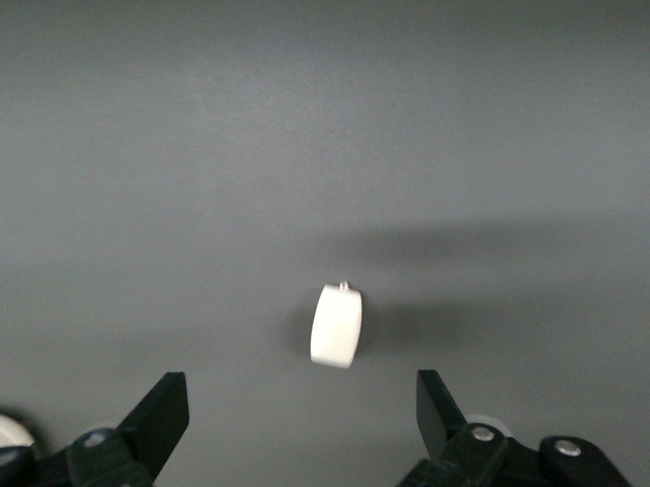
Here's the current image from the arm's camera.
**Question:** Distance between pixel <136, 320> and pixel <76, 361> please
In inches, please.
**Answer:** About 2.9 in

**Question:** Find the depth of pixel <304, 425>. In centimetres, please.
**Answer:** About 36.7 cm

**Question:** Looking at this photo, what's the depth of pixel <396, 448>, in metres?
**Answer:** About 0.368 m

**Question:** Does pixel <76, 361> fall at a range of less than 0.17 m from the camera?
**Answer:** No

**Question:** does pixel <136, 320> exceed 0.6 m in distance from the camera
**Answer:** No

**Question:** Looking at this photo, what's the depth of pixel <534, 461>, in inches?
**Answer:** About 3.9 in

